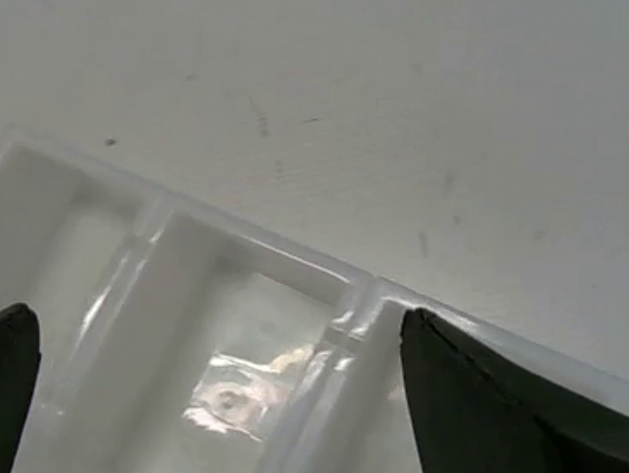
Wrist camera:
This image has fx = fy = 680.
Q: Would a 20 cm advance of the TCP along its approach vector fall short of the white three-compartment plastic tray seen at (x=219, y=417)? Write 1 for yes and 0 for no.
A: 0
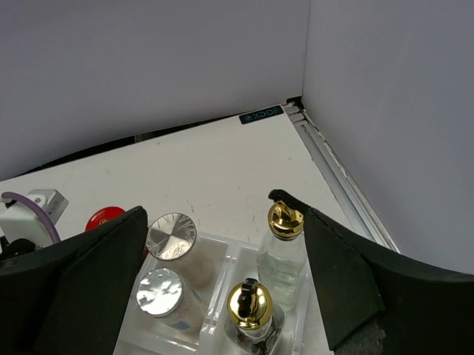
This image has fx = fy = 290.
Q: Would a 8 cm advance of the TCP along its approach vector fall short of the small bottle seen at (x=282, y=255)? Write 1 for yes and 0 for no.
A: 0
